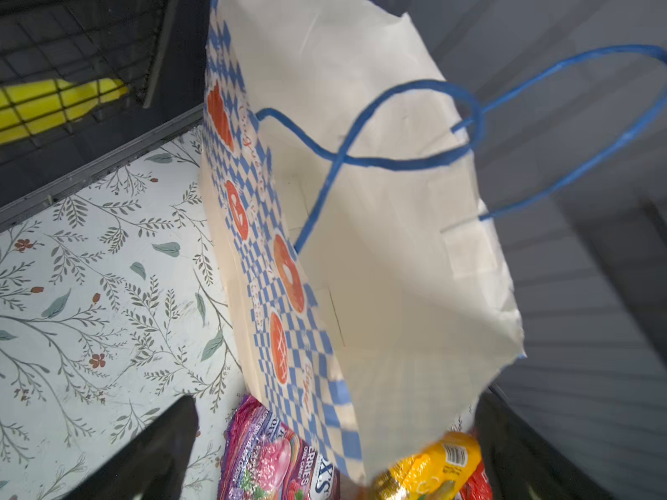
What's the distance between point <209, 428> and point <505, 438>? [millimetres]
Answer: 359 mm
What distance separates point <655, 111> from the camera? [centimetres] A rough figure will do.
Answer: 21 cm
